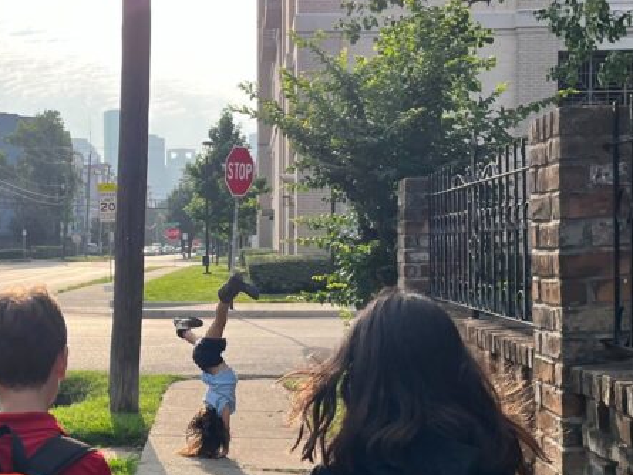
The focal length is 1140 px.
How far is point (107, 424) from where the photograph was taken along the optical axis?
8.94 metres

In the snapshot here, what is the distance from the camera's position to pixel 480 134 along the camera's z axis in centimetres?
1075

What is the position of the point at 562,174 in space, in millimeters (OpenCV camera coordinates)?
(835, -210, 4033)

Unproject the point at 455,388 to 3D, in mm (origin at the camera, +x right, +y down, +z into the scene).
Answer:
(284, 311, 2351)

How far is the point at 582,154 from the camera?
403 cm

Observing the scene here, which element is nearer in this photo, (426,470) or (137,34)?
(426,470)

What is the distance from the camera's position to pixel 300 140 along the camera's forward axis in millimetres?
10598

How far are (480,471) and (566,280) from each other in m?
1.96

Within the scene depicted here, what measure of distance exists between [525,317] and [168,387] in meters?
6.82

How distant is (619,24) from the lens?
10.7 metres

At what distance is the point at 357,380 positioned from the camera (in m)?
2.36

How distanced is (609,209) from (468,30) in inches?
282

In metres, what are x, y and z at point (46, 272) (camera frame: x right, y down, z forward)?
(-12.69, 1.61, 52.63)

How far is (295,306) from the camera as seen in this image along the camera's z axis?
24.1 meters

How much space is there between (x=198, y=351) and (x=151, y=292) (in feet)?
72.9

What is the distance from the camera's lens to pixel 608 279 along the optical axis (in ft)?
13.2

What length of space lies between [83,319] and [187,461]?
13.8 metres

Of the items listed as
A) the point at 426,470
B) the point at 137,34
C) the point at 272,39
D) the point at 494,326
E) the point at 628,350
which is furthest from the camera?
the point at 272,39

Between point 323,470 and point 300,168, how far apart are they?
28.5ft

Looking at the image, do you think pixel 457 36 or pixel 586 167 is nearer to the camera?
pixel 586 167

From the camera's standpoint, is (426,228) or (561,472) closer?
(561,472)

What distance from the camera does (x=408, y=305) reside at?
7.83 feet

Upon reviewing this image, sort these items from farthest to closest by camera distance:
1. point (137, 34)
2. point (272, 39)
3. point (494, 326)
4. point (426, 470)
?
point (272, 39)
point (137, 34)
point (494, 326)
point (426, 470)
